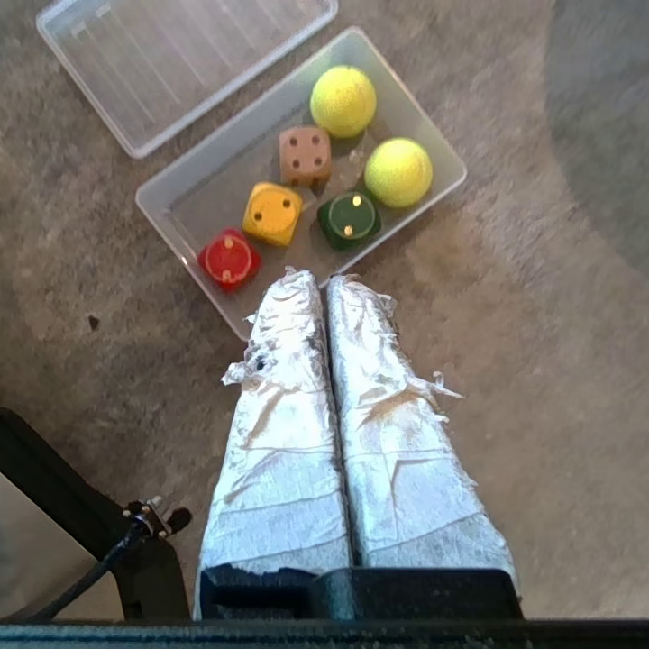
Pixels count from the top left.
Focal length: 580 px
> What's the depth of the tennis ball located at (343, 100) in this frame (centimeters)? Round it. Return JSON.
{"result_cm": 55}
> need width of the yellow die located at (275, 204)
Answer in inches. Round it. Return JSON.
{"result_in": 2}
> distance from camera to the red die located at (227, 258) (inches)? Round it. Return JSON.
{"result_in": 22}
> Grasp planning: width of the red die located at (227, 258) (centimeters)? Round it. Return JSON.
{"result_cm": 5}
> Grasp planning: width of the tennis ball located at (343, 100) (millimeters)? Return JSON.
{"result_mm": 64}
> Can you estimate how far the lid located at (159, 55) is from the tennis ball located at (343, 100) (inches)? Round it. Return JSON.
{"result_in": 8}
